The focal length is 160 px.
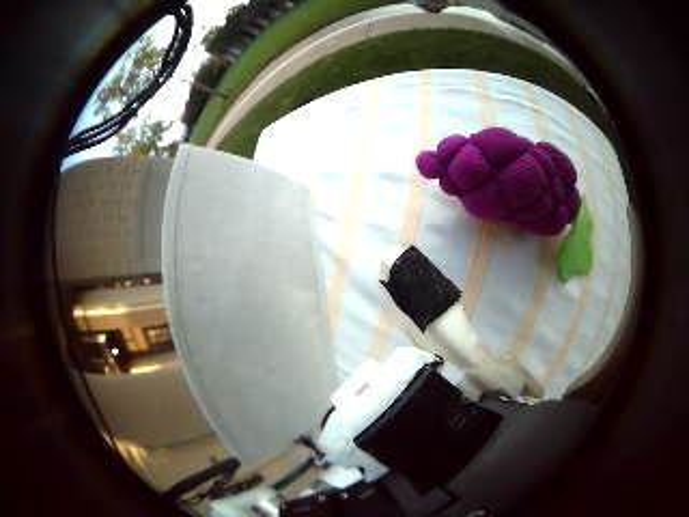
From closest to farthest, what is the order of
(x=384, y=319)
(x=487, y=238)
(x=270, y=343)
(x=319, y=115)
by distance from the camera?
1. (x=487, y=238)
2. (x=270, y=343)
3. (x=384, y=319)
4. (x=319, y=115)

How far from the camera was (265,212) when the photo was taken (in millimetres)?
152

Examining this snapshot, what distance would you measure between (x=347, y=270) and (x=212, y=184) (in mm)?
157

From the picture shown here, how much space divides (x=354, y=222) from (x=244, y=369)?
6.94 inches

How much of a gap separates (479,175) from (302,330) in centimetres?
19.9

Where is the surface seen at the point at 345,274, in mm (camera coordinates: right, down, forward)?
(3, 22, 181)

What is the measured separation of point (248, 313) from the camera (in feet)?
0.401

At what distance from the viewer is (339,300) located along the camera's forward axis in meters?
0.186

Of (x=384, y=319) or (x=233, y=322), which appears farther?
(x=384, y=319)

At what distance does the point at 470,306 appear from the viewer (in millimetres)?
110

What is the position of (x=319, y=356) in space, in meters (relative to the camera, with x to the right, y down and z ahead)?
(-0.028, 0.124, 0.177)

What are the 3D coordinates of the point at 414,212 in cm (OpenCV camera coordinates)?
(6.4, -3.8, 13.7)

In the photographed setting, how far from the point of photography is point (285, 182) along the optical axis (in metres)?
0.178

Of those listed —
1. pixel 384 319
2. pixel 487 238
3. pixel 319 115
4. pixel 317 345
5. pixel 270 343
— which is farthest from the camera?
pixel 319 115

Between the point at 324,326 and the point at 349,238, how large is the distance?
0.371 ft

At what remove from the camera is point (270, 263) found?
0.488 ft

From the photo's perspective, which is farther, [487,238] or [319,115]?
[319,115]

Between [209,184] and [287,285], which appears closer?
[209,184]

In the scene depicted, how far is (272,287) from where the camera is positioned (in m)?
0.147

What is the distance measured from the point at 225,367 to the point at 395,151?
9.77 inches

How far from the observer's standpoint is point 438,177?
91 millimetres

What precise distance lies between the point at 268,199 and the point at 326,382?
0.231 meters

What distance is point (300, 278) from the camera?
0.580 ft
